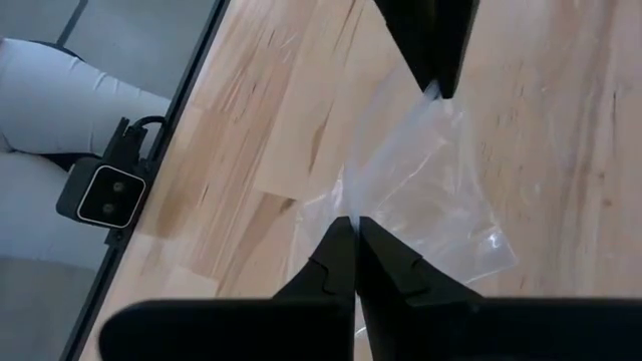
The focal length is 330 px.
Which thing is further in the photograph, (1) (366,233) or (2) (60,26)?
(2) (60,26)

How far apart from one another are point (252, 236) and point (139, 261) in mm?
103

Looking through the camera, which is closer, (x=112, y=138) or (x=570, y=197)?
(x=570, y=197)

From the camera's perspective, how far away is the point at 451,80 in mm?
119

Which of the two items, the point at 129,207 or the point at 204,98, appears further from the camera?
the point at 204,98

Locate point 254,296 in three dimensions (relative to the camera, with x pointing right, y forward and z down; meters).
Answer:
(-0.045, 0.226, 0.081)

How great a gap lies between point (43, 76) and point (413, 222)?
2.376 feet

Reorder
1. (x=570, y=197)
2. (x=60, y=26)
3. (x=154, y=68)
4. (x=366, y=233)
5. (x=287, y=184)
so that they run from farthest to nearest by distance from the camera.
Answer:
1. (x=60, y=26)
2. (x=154, y=68)
3. (x=287, y=184)
4. (x=570, y=197)
5. (x=366, y=233)

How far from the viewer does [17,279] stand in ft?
4.265

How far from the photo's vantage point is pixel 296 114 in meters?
0.260

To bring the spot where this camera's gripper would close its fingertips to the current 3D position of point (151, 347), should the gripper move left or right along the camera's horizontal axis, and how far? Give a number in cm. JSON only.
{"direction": "left", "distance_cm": 2.9}

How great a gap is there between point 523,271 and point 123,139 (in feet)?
0.983

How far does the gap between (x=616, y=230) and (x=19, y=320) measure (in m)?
1.755

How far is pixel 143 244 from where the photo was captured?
0.877ft

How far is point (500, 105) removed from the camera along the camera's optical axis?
0.702 ft

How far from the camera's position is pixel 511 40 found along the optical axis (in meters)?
0.225

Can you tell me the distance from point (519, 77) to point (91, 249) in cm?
76.9

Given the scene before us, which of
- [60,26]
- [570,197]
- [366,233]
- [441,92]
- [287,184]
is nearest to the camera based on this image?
[366,233]

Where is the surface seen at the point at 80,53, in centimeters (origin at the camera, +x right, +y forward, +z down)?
(-125.7, 170.0, -66.9)

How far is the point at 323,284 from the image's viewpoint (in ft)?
0.204

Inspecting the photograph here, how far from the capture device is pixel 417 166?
221 millimetres

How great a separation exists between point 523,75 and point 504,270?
0.423 feet

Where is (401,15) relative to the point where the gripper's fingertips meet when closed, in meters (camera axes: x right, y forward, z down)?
(0.018, 0.000, -0.074)

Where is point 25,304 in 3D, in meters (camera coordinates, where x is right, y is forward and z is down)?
(-1.134, 1.248, 0.482)

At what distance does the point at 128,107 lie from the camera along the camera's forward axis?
62.7cm

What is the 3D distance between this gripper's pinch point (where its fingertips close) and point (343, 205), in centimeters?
11.7

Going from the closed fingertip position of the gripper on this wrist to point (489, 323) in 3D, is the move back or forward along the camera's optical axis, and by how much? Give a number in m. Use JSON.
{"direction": "back", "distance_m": 0.075}
